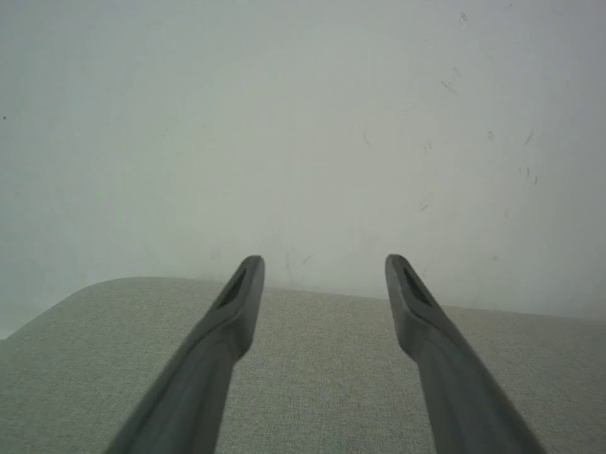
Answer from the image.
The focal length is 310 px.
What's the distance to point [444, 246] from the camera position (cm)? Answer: The range from the camera to point [444, 246] is 55.6cm.
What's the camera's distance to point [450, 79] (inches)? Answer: The camera sees point [450, 79] at a depth of 18.2in.
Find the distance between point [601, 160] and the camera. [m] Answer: The camera is separated from point [601, 160] by 0.464m.
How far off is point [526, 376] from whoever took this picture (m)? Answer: Measured from the camera, point [526, 376] is 0.306m away.
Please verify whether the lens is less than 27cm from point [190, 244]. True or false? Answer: False
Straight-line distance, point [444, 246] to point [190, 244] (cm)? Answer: The estimated distance from point [190, 244] to point [444, 246] is 48.1cm.
